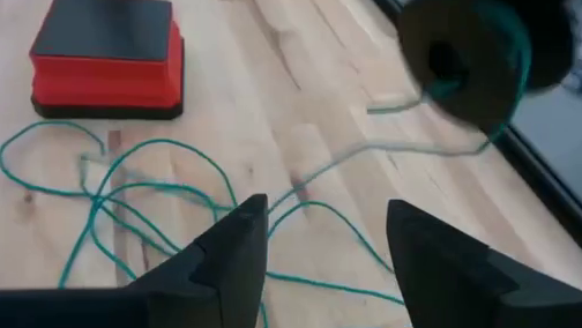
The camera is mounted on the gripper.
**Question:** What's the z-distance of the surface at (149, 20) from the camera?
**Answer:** Looking through the camera, the surface at (149, 20) is about 312mm away.

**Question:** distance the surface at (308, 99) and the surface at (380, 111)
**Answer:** In the real scene, the surface at (308, 99) and the surface at (380, 111) are separated by 75mm, point to point.

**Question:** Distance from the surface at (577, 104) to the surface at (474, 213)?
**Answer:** The 3D distance between the surface at (474, 213) and the surface at (577, 104) comes to 2168mm.

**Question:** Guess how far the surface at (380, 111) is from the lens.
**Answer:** Measured from the camera, the surface at (380, 111) is 380mm away.

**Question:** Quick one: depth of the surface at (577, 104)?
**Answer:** The distance from the camera to the surface at (577, 104) is 1951mm.

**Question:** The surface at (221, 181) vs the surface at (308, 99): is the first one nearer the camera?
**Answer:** yes

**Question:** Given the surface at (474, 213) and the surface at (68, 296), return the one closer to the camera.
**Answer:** Of the surface at (68, 296) and the surface at (474, 213), the one nearer the lens is the surface at (68, 296).

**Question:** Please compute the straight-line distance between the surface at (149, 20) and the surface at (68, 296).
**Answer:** Measured point to point, the surface at (149, 20) and the surface at (68, 296) are 323mm apart.

